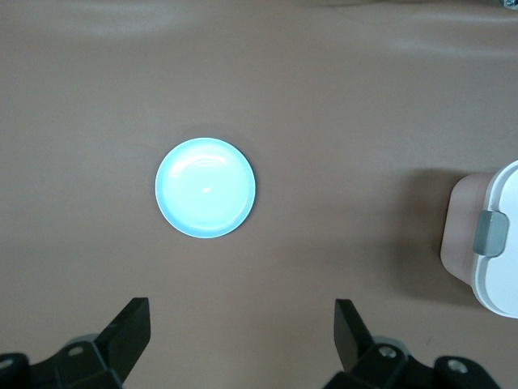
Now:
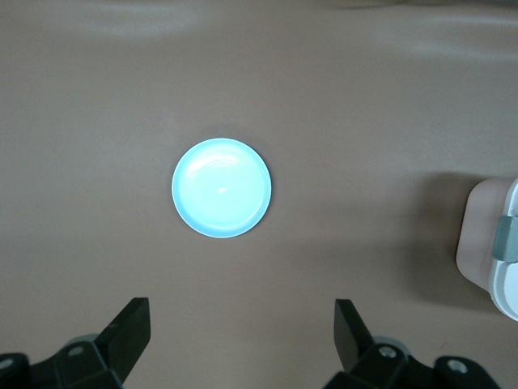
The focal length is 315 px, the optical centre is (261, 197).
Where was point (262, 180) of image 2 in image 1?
[246, 179]
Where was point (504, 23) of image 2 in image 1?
[482, 20]
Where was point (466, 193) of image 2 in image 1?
[449, 189]
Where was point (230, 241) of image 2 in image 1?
[215, 242]
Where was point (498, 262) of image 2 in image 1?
[480, 257]
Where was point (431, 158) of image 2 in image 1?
[414, 155]
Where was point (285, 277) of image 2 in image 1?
[271, 276]
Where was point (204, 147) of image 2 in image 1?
[187, 147]
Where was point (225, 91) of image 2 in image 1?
[207, 90]
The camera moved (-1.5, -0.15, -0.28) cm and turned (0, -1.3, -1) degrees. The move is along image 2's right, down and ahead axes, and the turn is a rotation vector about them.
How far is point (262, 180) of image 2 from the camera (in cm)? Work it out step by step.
Same point in image 1: (246, 179)
Lens distortion: small
Corrected for the turn = (246, 179) rotated by (0, 1.3, 1) degrees = (253, 179)
Shift in x = 253 - 262 = -9 px, too small to triangulate
Depth ≈ 58.9 cm
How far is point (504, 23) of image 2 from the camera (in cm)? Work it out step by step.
Same point in image 1: (482, 20)
Lens distortion: small
Corrected for the turn = (482, 20) rotated by (0, 1.3, 1) degrees = (496, 21)
Shift in x = 496 - 504 = -8 px, too small to triangulate
Depth ≈ 57.2 cm
